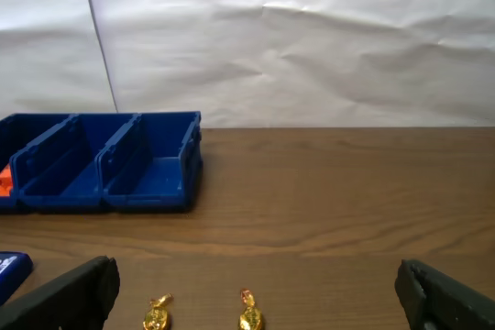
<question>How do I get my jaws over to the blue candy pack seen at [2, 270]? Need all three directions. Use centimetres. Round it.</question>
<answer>24cm to the left, then 14cm down, then 12cm forward</answer>
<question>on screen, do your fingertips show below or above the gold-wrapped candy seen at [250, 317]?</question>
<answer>above</answer>
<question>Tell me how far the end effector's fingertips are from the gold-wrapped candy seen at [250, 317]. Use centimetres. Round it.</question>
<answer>17cm</answer>
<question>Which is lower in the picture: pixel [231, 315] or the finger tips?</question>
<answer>pixel [231, 315]</answer>
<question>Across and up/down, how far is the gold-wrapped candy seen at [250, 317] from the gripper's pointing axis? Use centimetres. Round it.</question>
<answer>1cm to the left, then 15cm down</answer>
